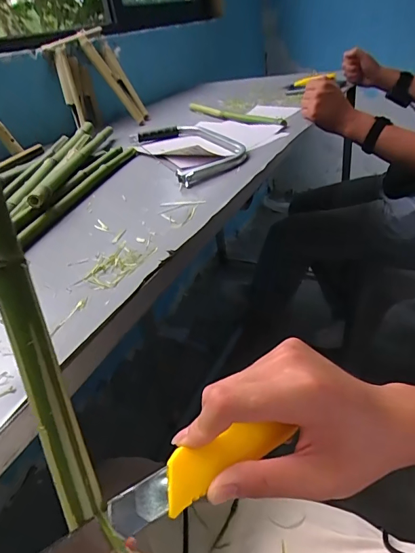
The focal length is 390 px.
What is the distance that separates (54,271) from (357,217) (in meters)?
0.798

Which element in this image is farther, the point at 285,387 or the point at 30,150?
the point at 30,150

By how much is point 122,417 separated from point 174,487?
98.8 centimetres

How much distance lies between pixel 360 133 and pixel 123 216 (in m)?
0.558

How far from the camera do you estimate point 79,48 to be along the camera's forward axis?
106.2cm

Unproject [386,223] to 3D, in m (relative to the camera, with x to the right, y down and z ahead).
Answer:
(0.427, -0.127, 0.940)

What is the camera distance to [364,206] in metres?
1.015

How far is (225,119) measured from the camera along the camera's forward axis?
973mm

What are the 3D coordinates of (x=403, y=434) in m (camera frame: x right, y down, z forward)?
(0.119, 0.096, 0.238)

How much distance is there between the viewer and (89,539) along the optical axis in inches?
7.38

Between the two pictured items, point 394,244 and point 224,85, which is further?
point 224,85

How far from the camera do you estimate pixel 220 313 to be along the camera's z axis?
1.535 m

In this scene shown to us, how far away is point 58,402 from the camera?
19.8cm

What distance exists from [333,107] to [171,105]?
2.668 feet

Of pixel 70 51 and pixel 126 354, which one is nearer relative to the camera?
pixel 70 51

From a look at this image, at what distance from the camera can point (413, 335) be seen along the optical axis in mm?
1268

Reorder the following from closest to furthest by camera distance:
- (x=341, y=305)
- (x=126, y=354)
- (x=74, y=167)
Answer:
(x=74, y=167)
(x=341, y=305)
(x=126, y=354)

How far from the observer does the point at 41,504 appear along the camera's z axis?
3.509 ft

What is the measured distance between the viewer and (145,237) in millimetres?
489

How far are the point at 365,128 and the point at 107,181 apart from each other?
53.5 cm

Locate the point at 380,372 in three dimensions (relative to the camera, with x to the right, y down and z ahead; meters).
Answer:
(0.586, 0.326, 1.334)

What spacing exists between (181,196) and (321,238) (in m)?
0.552

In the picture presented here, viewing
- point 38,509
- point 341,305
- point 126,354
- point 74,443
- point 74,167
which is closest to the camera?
point 74,443
